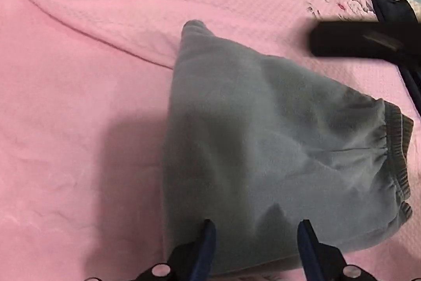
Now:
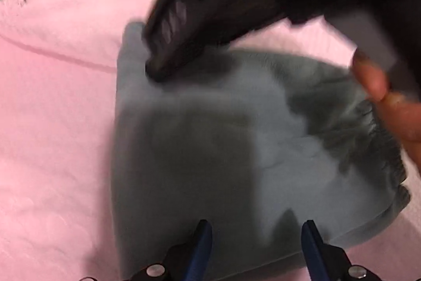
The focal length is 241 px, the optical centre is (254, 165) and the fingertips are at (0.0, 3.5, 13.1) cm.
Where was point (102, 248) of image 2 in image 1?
[143, 229]
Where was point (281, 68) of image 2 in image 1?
[319, 90]
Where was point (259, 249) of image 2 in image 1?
[280, 244]
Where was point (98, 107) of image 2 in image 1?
[149, 99]
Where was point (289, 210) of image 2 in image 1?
[314, 212]
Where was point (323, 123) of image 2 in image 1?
[347, 142]
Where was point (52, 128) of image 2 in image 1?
[99, 111]
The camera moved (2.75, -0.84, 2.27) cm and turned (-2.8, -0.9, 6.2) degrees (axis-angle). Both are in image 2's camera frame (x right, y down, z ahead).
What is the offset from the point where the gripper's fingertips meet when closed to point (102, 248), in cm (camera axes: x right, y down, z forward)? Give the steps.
Same point in image 1: (143, 229)
Lens distortion: too large to triangulate
Estimated depth ≈ 11.5 cm
Right of the camera ≈ -9.0 cm
Down from the camera ≈ 4.9 cm
Offset = (right, down, depth) − fingertips = (-9.0, 4.9, 11.5) − (0.0, 3.5, 13.1) = (-9.0, 1.4, -1.6) cm
Would closing now pinch that exact spot? no
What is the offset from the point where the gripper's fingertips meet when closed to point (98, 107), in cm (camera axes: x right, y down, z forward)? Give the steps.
Same point in image 1: (149, 99)
Lens distortion: too large to triangulate
Estimated depth ≈ 13.8 cm
Right of the camera ≈ -10.8 cm
Down from the camera ≈ -4.0 cm
Offset = (right, down, depth) − fingertips = (-10.8, -4.0, 13.8) − (0.0, 3.5, 13.1) = (-10.8, -7.5, 0.7) cm
Would closing now pinch that exact spot? no
